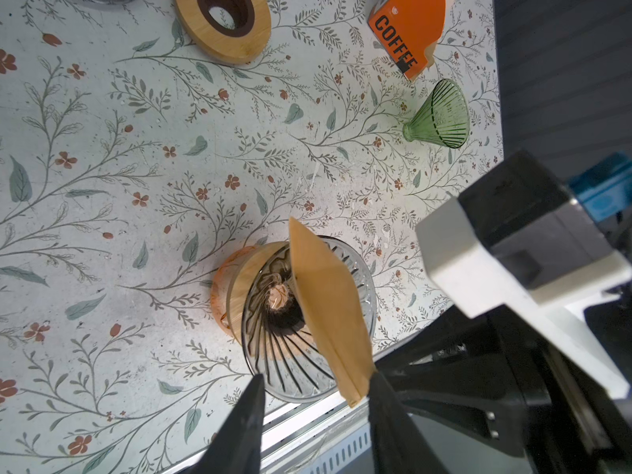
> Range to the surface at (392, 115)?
Somewhere near 44.6 centimetres.
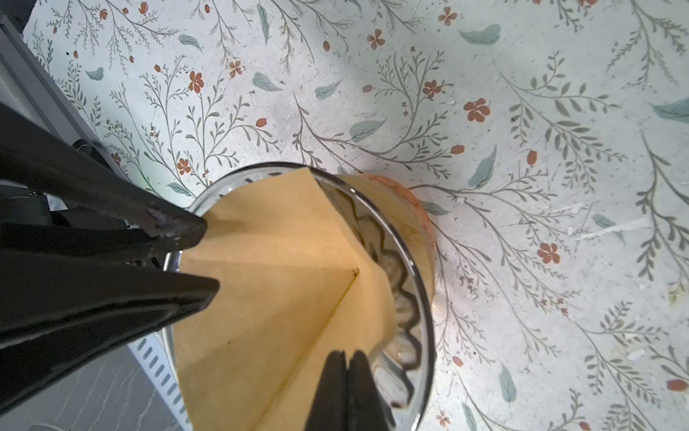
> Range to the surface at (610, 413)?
Somewhere near 23.1 centimetres.
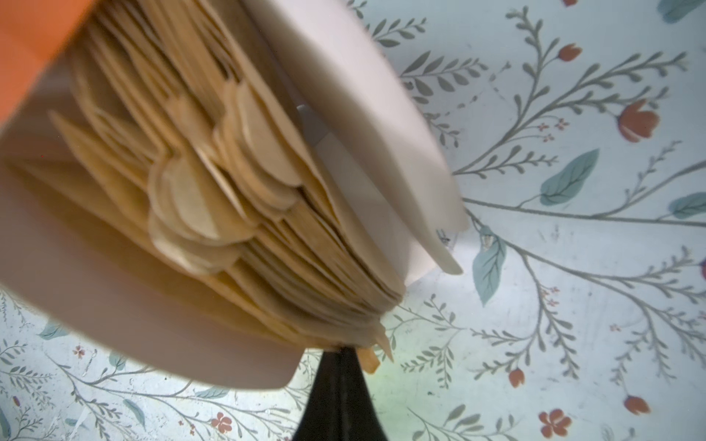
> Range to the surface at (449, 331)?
Somewhere near 14.0 centimetres.
